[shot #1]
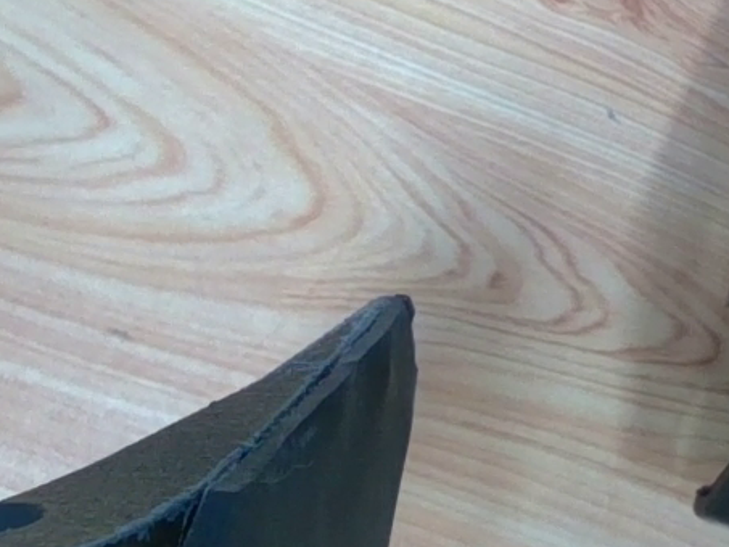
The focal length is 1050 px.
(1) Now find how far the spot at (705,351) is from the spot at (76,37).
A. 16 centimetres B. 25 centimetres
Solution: A
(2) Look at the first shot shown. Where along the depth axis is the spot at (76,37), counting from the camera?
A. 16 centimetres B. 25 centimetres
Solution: B
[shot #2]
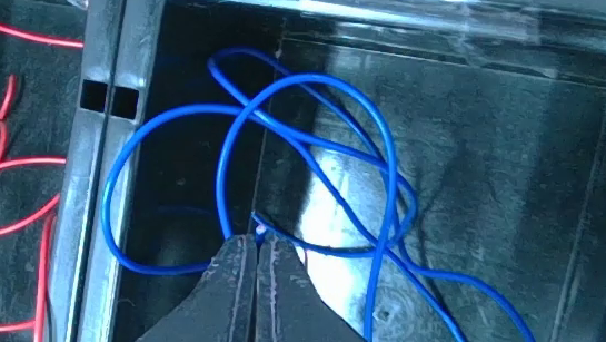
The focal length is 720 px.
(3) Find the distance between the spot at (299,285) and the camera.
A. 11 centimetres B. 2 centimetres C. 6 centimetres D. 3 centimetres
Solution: A
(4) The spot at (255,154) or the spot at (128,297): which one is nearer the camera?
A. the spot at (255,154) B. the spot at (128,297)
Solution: B
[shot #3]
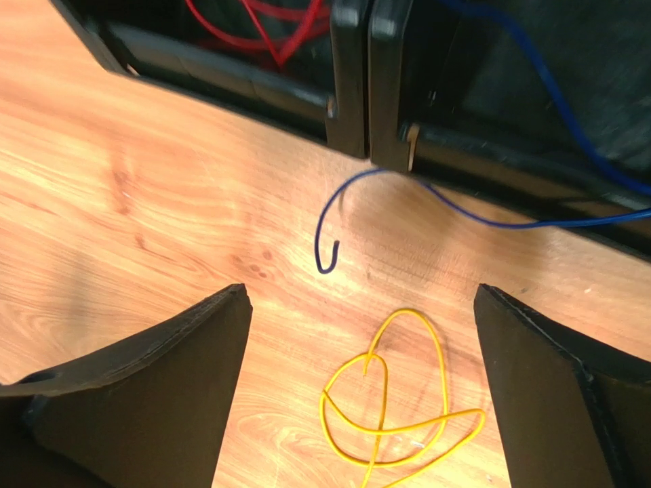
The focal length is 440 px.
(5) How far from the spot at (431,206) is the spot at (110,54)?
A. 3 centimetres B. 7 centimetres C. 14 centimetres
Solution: C
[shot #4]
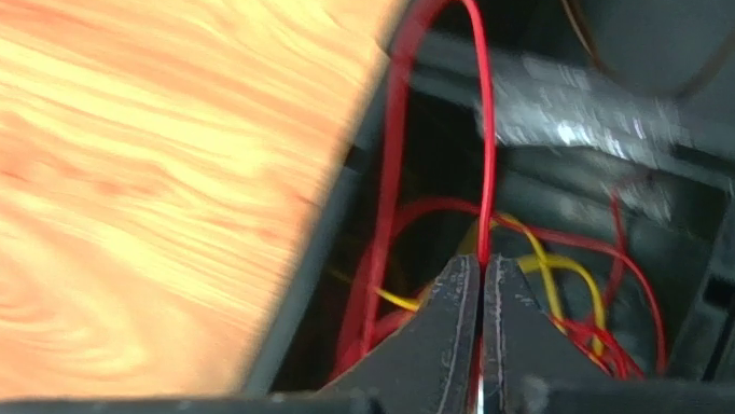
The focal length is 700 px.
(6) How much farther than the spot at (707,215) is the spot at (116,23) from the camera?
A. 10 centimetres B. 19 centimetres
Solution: B
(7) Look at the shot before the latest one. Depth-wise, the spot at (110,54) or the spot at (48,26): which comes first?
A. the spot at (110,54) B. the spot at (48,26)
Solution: A
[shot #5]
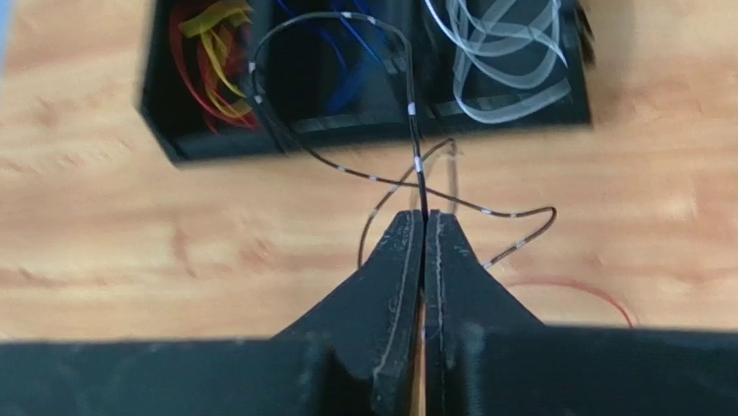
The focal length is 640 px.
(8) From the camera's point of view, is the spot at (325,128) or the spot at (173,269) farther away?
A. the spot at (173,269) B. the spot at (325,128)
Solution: A
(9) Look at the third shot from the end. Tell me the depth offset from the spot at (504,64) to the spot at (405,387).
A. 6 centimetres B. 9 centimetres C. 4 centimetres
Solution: A
